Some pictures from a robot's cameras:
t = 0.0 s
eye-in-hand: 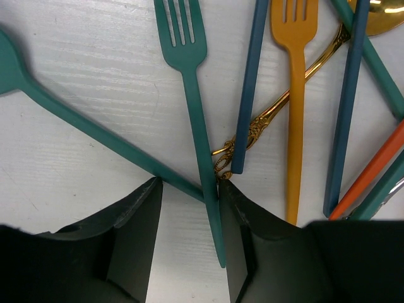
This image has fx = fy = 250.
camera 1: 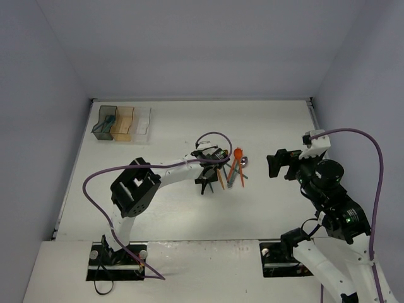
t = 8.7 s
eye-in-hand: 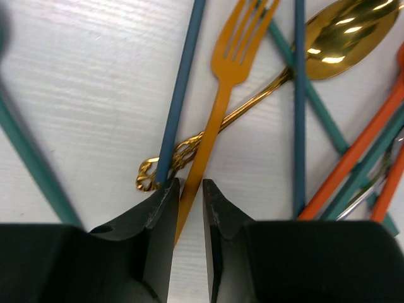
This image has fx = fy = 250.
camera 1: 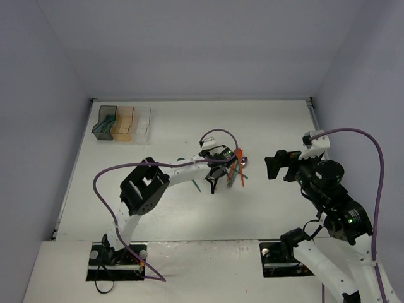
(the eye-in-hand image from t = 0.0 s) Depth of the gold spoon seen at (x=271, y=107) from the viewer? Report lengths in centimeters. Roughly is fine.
13 cm
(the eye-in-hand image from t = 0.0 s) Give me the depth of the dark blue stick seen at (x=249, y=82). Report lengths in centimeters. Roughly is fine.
13 cm
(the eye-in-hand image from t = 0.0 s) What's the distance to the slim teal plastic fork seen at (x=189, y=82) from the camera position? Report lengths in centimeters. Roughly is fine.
13 cm
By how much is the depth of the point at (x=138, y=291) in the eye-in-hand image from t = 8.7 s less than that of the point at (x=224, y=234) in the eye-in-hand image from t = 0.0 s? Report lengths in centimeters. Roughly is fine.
4 cm
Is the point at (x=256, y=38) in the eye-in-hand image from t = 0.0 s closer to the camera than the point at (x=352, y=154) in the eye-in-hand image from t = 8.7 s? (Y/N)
Y
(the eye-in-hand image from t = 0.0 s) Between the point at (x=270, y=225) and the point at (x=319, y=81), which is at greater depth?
the point at (x=319, y=81)
